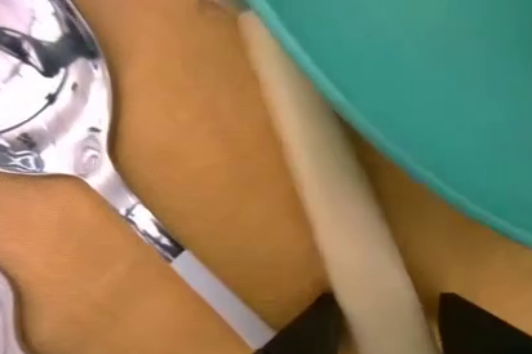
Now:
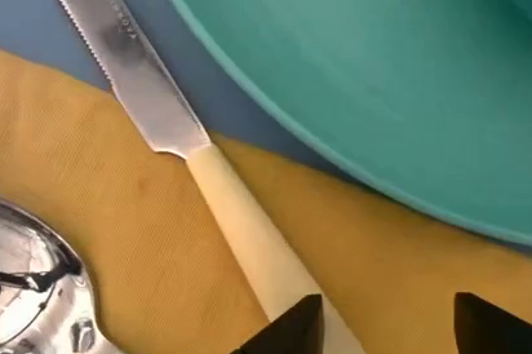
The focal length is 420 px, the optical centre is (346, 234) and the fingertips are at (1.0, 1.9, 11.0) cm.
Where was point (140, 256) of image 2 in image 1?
[175, 86]
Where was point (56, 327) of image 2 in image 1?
[63, 131]
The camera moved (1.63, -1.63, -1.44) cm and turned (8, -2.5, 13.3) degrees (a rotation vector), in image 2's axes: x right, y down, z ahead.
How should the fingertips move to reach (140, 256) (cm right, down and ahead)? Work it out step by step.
Same point in image 1: (175, 86)
Lens distortion: small
Corrected for the turn = (175, 86) rotated by (-8, 2.5, -13.3) degrees = (180, 189)
Parallax in y = 189 - 256 = -67 px
Pixels from centre = 189 - 234 = -45 px
Depth = (focal length * move down - pixels from centre * move ahead) / parallax = (420 * (-1.63) - (-45) * (-1.44)) / (-67) = (-684.6 - 64.8) / (-67) = -749.4 / (-67) = 11.2 cm
Right of the camera = (x - centre x) * depth / focal length = (140 - 346) * 11.2 / 420 = -5.5 cm
Down from the camera = (y - centre y) * depth / focal length = (256 - 234) * 11.2 / 420 = 0.6 cm
Offset = (right, down, depth) - fingertips = (-5.5, 0.6, 11.2) - (1.0, 1.9, 11.0) = (-6.5, -1.3, 0.2) cm
Between the fingers? no
